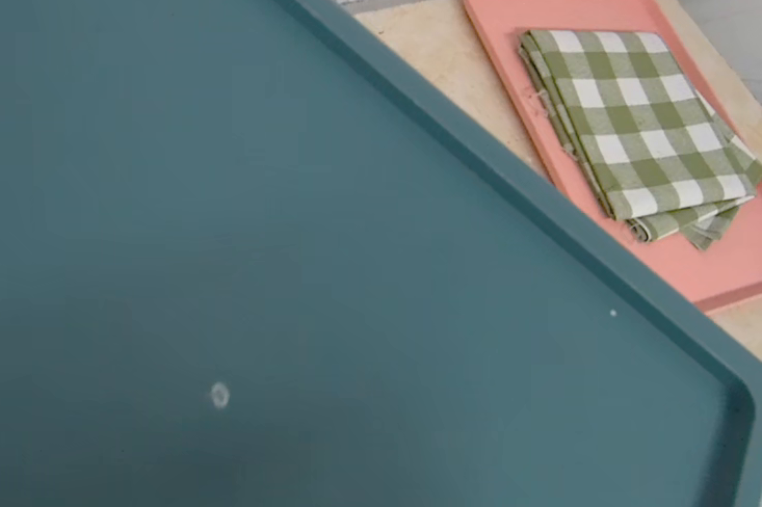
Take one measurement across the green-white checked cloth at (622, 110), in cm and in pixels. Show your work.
Actual span ≈ 19.2 cm
Endpoints: (558, 30), (721, 235)
Span in the image = √((721 - 558)² + (235 - 30)²) = 262 px
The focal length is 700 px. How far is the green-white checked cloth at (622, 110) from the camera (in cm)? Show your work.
Depth = focal length · actual span / span in the image = 700 · 19.2 / 262 = 51.3 cm
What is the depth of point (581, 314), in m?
0.163
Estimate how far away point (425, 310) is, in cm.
15.4
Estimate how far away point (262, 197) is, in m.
0.156
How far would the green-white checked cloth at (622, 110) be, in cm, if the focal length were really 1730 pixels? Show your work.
Depth = focal length · actual span / span in the image = 1730 · 19.2 / 262 = 126.8 cm
